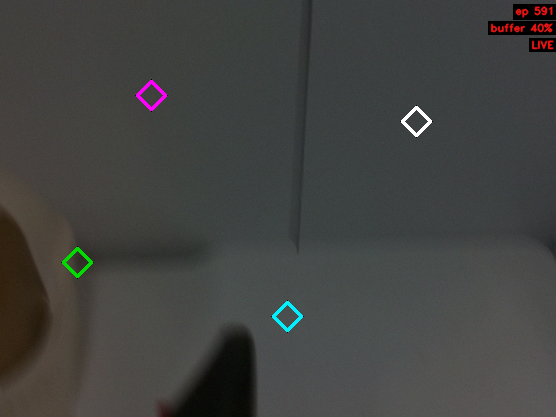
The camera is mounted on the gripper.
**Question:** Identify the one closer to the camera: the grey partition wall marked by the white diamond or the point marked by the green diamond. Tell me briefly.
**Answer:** It's the grey partition wall marked by the white diamond.

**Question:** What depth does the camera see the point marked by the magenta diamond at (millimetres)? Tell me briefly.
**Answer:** Estimated at 570 millimeters.

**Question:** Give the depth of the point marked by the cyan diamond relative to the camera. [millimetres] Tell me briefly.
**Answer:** 664 millimeters.

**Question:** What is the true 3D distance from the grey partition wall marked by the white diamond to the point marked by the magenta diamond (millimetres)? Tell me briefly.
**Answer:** About 302 millimeters apart.

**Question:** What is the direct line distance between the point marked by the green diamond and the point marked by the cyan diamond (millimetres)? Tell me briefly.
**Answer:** About 301 millimeters apart.

